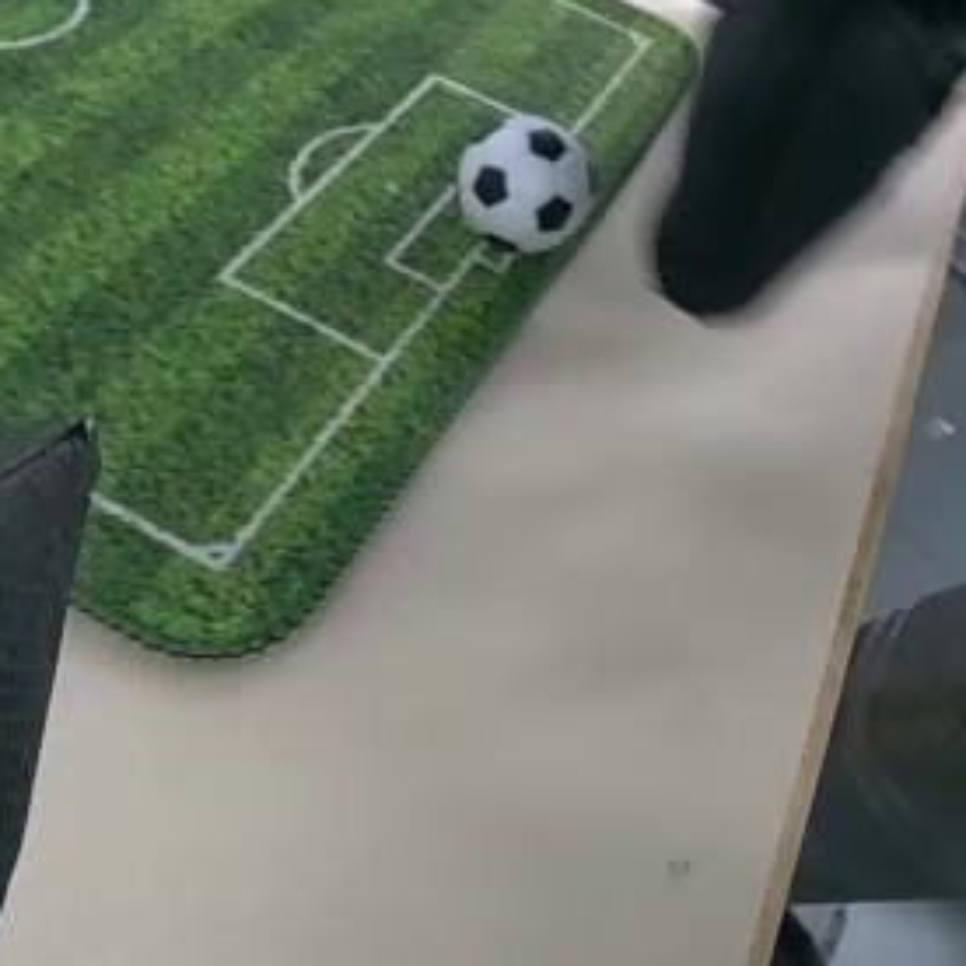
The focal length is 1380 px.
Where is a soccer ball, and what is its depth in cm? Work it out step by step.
Pixel: (523, 187)
Endpoints: (523, 117), (523, 253)
Apparent span = 253 - 117 = 136 px
Physical span ~ 2.2 cm
Depth = focal length * physical span / apparent span = 1380 * 2.2 / 136 = 22.3 cm
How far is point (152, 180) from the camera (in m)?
0.224
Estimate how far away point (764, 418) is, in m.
0.220
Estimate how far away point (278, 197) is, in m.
0.228
